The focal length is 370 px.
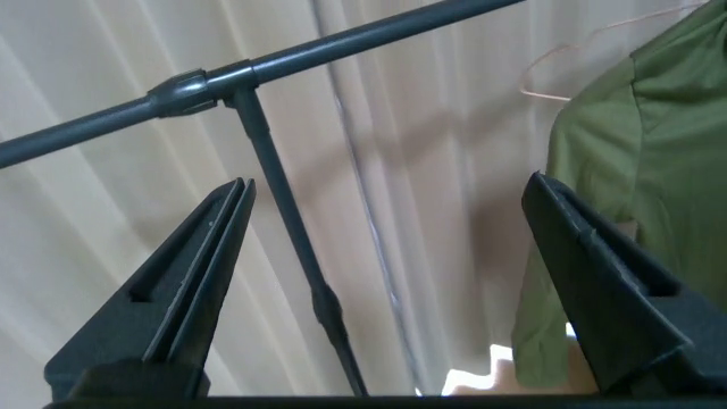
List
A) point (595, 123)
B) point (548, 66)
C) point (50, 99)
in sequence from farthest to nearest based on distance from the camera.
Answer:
1. point (548, 66)
2. point (50, 99)
3. point (595, 123)

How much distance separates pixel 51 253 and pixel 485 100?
0.72 meters

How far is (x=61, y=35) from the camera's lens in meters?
0.42

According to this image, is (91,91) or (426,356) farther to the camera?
(426,356)

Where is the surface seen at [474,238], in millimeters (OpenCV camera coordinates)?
(242, 74, 790)

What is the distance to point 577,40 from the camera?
0.66m

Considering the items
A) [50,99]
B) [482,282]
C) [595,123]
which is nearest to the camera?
[595,123]

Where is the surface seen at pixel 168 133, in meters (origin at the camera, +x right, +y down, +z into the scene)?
(-0.259, -0.094, 0.498)

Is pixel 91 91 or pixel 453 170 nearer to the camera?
pixel 91 91

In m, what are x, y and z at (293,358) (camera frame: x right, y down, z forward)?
(-0.138, 0.319, 0.758)

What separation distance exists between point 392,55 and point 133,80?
1.148 feet

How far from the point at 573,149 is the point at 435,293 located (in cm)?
54.6

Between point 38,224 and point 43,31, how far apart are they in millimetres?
262

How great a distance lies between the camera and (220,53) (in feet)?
1.58

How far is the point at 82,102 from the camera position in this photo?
1.500ft

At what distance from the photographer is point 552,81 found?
663 mm

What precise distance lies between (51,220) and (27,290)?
13.5 cm

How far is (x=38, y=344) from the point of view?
601 mm

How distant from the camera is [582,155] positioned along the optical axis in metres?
0.32

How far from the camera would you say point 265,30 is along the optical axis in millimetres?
475

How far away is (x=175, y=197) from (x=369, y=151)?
0.30 m

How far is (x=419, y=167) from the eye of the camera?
0.65 meters
